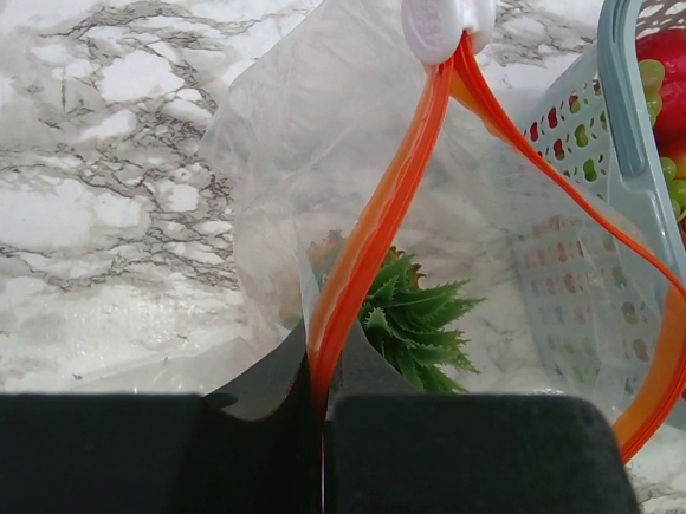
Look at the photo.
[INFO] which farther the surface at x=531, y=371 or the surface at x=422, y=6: surface at x=531, y=371
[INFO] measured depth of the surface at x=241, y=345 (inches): 13
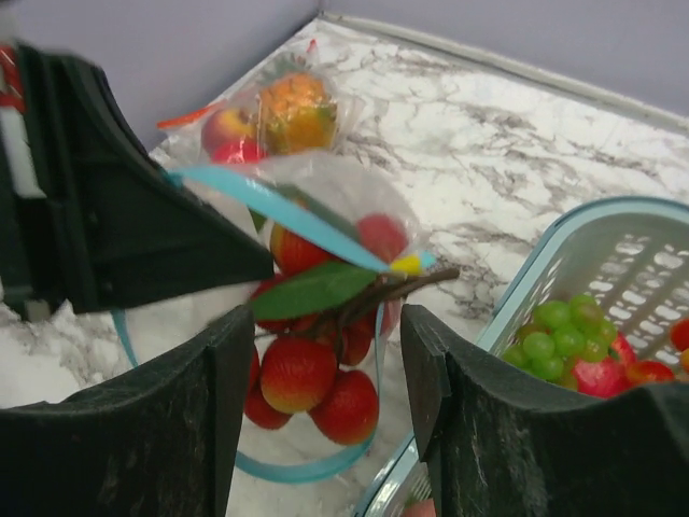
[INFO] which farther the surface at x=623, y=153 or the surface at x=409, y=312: surface at x=623, y=153
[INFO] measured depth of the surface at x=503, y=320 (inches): 9
